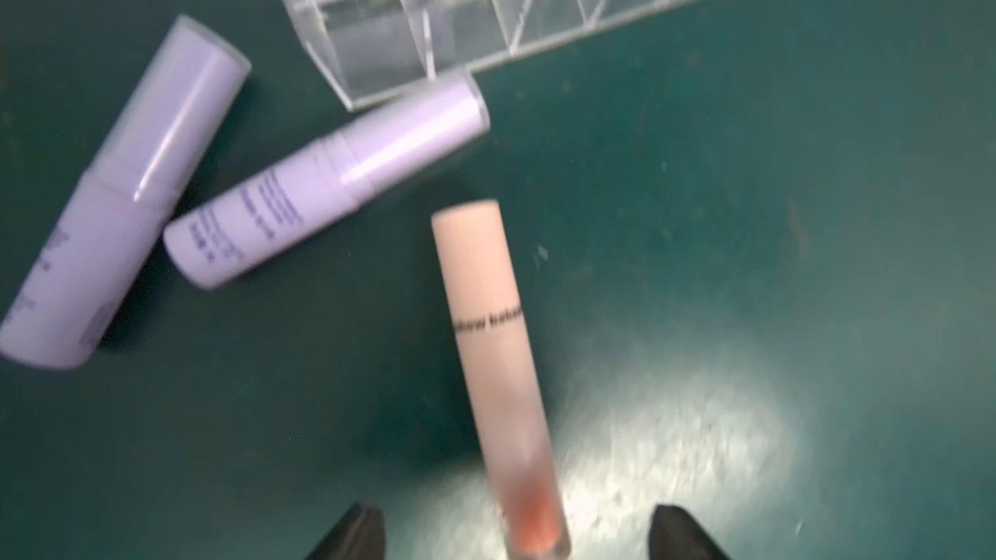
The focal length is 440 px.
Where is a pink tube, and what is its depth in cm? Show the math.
Pixel: (486, 336)
Edge pixels: (468, 396), (537, 380)
Size in the image = √((537 − 468)² + (396 − 380)²) = 71 px
Real size ≈ 1.8 cm
Depth = focal length × real size / size in the image = 440 × 1.8 / 71 = 11.2 cm
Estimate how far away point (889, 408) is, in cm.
14.8
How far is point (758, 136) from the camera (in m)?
0.136
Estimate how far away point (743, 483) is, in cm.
14.0
